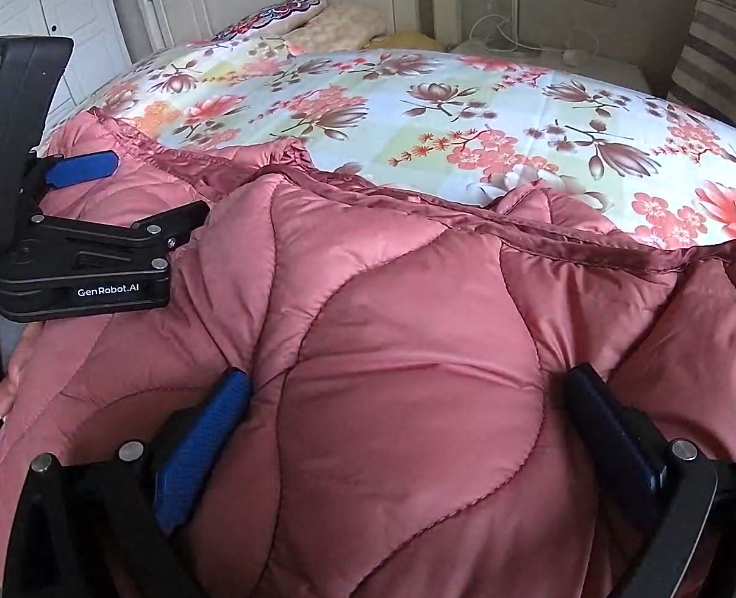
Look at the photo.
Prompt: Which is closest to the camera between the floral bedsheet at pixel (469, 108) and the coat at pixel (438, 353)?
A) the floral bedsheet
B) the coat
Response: B) the coat

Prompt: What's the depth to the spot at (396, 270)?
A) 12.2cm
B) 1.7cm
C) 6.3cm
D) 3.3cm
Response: A) 12.2cm

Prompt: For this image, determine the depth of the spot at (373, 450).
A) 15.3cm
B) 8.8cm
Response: B) 8.8cm

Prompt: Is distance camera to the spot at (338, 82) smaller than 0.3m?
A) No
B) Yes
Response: A) No

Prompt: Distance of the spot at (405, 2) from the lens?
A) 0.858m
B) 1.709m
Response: A) 0.858m

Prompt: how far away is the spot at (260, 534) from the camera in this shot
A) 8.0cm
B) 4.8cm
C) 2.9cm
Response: A) 8.0cm

